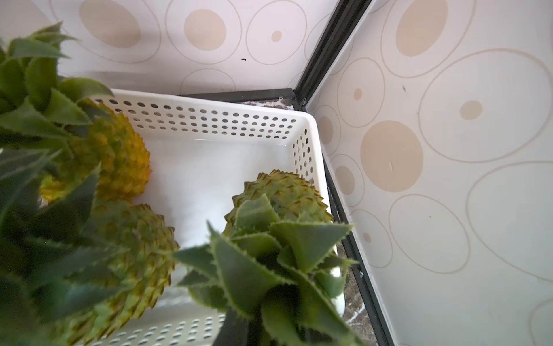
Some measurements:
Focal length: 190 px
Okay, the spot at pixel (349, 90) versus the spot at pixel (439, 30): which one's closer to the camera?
spot at pixel (439, 30)
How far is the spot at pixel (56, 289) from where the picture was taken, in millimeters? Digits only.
85
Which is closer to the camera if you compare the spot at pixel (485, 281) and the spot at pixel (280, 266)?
spot at pixel (280, 266)
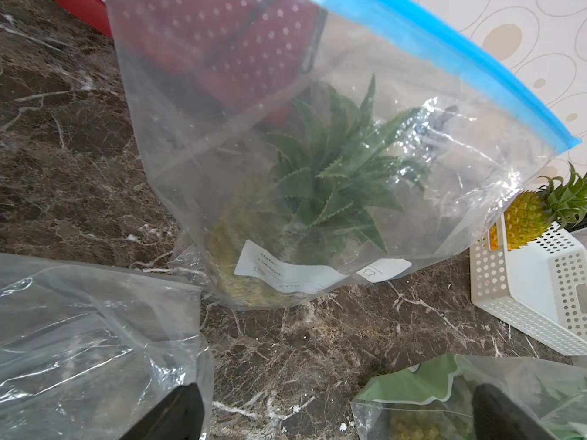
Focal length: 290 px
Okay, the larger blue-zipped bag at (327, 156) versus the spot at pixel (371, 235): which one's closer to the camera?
larger blue-zipped bag at (327, 156)
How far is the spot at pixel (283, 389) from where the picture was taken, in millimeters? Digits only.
316
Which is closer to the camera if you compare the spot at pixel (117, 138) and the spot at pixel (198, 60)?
spot at pixel (198, 60)
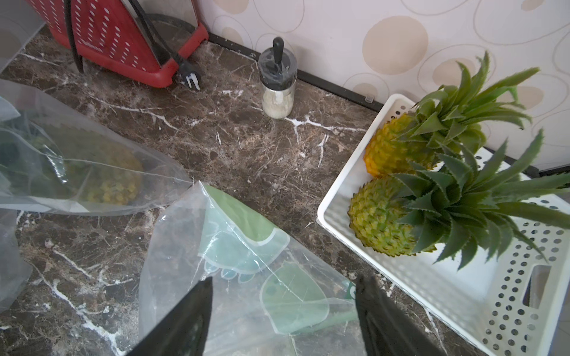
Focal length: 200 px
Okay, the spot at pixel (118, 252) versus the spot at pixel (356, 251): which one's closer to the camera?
spot at pixel (356, 251)
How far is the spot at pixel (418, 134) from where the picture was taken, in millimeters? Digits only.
256
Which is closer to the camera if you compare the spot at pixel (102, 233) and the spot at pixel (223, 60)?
spot at pixel (102, 233)
